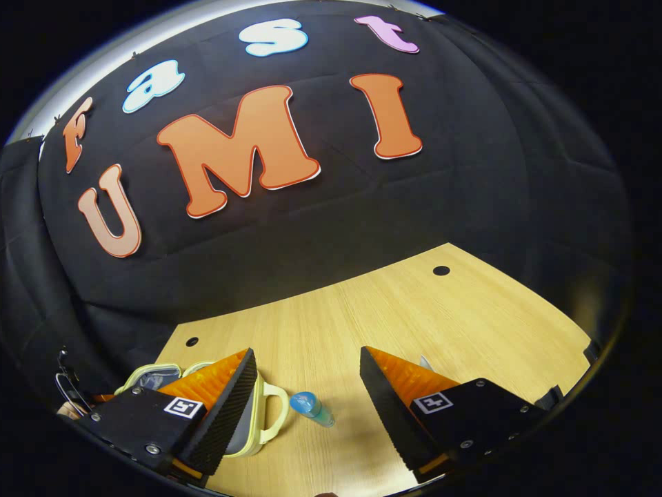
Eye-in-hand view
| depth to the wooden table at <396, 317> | 48.7 cm. |
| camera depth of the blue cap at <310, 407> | 21.6 cm. |
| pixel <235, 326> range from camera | 59.4 cm. |
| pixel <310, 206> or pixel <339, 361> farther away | Pixel <310, 206>. |
